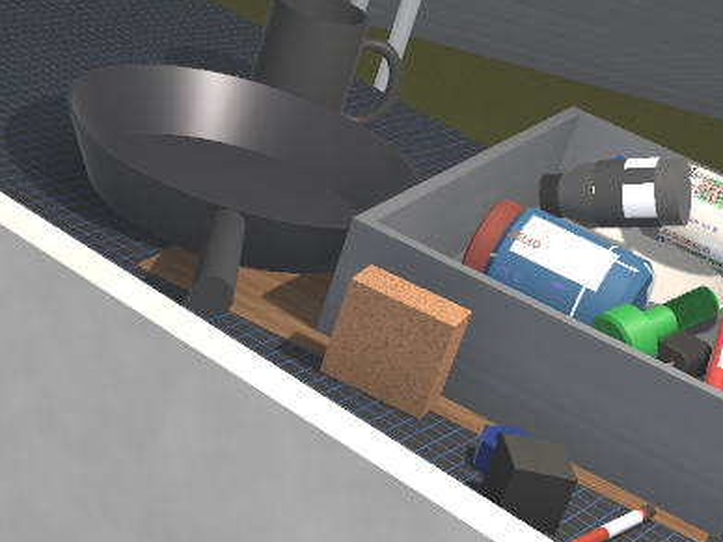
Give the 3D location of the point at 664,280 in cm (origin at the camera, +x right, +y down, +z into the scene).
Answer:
(21.4, 0.7, 127.3)

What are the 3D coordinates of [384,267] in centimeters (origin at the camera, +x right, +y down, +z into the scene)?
(1.3, -0.2, 102.1)

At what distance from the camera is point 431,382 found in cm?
98.1

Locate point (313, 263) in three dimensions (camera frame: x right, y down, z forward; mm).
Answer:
(-29, -5, 1111)

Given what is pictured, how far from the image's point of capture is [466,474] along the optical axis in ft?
3.127

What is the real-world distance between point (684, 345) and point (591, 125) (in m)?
0.260

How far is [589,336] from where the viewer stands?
0.977 m

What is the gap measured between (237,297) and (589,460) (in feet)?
0.749

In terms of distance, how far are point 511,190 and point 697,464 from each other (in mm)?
347

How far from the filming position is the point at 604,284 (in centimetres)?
107.5

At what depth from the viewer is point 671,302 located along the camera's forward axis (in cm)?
104.4

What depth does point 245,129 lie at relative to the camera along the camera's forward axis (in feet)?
4.164

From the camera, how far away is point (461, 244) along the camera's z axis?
1212 millimetres

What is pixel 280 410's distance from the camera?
0.622 m

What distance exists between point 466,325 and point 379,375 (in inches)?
2.20

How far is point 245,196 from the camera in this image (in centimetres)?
119.0
